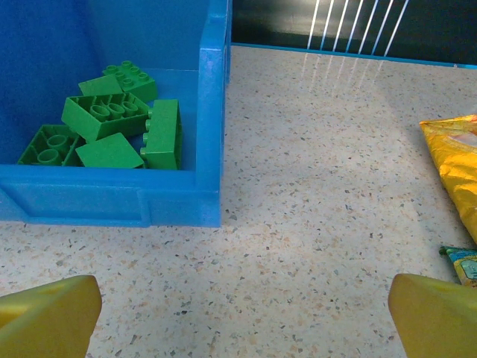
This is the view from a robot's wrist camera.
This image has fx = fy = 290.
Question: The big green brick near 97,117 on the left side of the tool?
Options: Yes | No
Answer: Yes

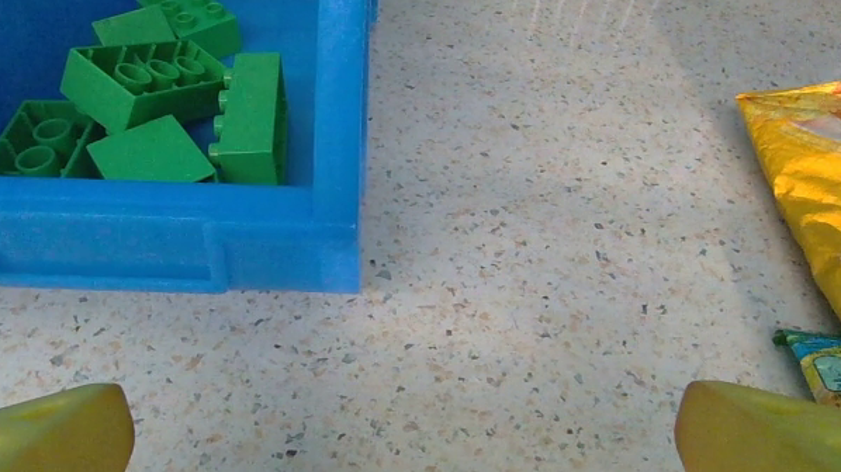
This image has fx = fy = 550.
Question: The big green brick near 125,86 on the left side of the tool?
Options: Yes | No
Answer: Yes

